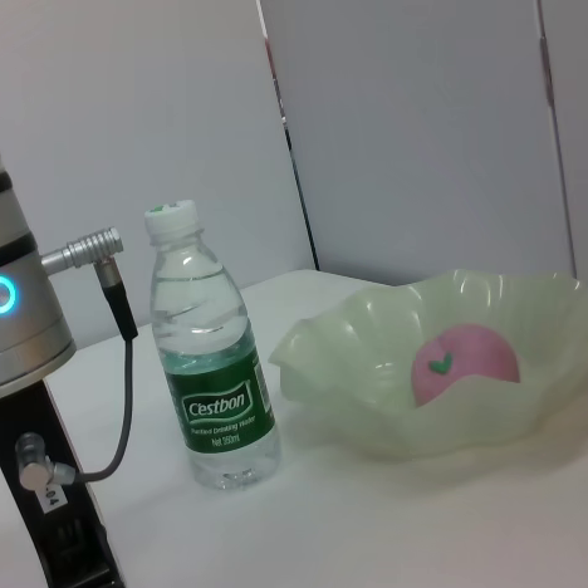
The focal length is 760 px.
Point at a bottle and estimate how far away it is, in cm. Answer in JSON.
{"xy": [211, 362], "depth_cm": 44.7}
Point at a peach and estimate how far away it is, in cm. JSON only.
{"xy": [462, 362], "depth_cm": 46.8}
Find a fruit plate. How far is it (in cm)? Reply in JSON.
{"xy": [354, 376], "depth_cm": 55.4}
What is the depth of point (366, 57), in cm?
73.1
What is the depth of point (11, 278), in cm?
28.4
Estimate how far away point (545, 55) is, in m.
0.54
